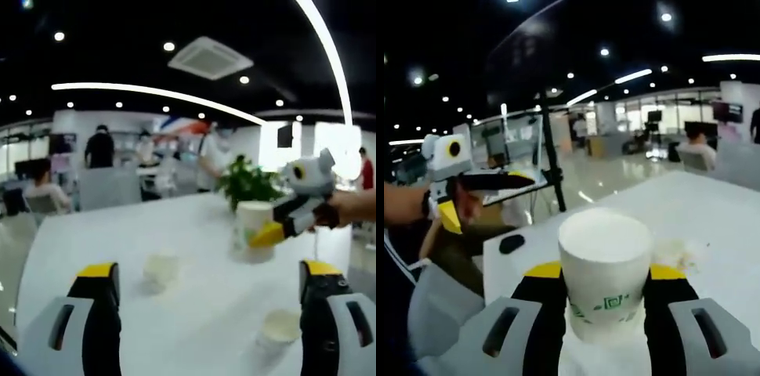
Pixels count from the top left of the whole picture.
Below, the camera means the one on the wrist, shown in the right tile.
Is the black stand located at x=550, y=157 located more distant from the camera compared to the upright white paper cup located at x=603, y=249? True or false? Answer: True
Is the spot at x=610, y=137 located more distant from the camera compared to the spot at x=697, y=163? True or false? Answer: True
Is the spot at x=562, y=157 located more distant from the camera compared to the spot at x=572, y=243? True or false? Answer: True
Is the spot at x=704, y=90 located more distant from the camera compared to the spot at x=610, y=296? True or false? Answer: True
